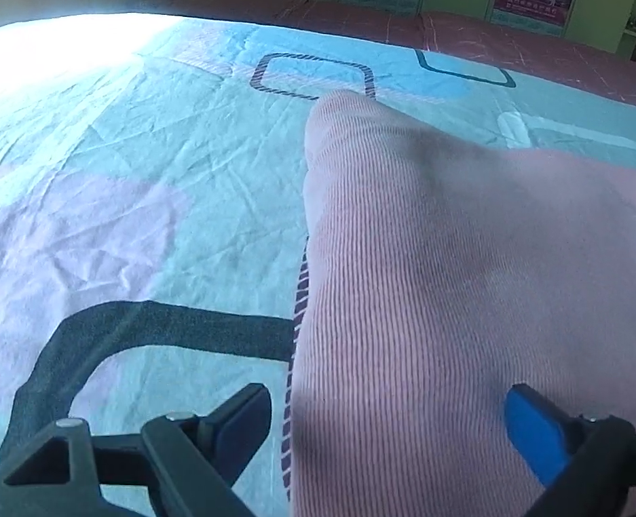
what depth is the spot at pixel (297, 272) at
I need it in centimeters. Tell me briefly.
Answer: Around 24.2 cm.
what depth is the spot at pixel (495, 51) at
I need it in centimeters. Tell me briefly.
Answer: Around 139.5 cm.
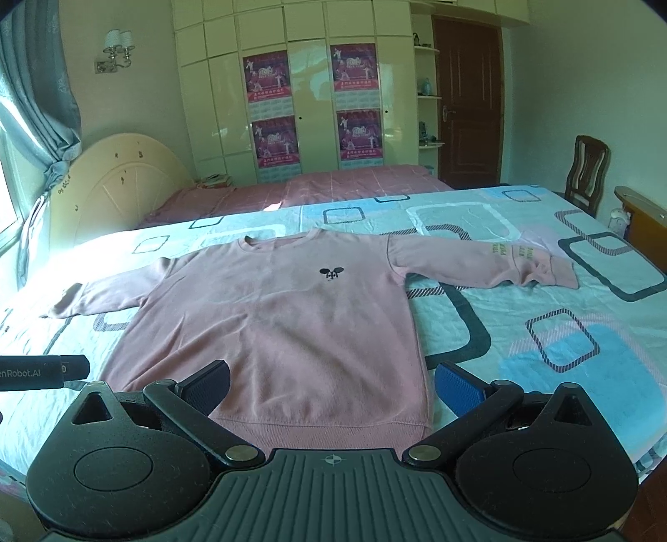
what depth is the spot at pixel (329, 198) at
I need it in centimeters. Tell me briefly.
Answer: Around 163.5 cm.
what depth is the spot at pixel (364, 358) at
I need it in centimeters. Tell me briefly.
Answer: Around 39.3 cm.
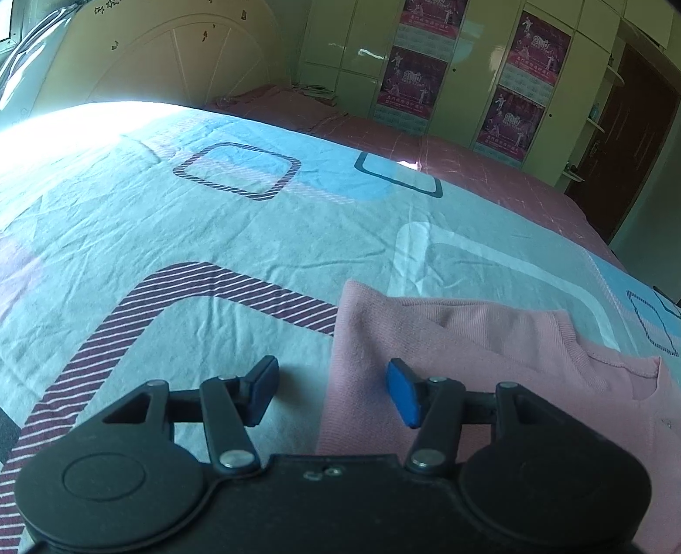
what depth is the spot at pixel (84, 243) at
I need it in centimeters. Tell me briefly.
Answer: Around 17.4 cm.
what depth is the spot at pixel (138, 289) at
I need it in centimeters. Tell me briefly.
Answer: Around 16.3 cm.
